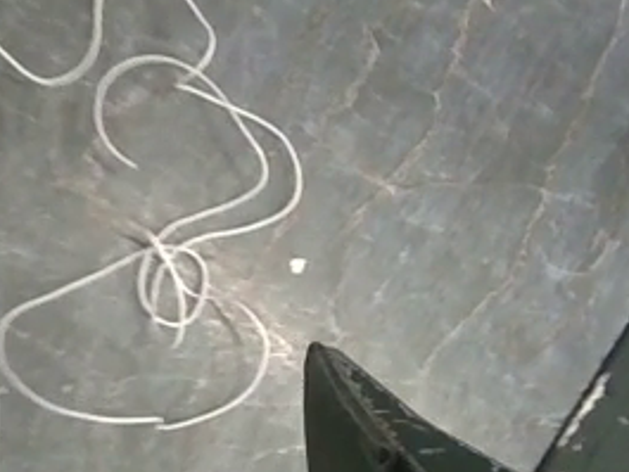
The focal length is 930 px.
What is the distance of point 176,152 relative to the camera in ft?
1.286

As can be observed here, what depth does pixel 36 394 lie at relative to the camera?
36.2cm

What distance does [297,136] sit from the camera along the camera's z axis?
0.414 m

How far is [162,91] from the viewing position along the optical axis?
391 mm

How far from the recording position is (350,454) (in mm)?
111

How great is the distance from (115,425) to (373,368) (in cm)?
11.8

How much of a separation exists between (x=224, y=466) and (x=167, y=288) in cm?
7.9

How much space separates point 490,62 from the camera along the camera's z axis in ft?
1.492

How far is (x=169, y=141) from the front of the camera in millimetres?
391

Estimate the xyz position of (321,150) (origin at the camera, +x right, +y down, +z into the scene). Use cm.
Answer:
(0.2, -3.8, 41.8)

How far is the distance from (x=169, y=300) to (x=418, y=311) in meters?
0.116

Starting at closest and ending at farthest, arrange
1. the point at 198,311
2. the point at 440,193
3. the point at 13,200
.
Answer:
1. the point at 13,200
2. the point at 198,311
3. the point at 440,193

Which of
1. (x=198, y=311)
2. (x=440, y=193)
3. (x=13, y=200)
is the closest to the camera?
(x=13, y=200)

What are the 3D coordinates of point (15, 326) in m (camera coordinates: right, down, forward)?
(-0.120, 0.036, 0.361)

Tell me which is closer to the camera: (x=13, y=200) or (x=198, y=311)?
(x=13, y=200)

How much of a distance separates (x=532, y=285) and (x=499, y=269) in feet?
0.063

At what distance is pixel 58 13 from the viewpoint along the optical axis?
1.231 ft

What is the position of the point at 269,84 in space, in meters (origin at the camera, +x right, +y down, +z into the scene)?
(-0.021, -0.066, 0.410)

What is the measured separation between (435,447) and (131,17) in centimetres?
31.9

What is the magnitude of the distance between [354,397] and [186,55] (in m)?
0.298

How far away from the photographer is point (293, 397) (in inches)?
15.97
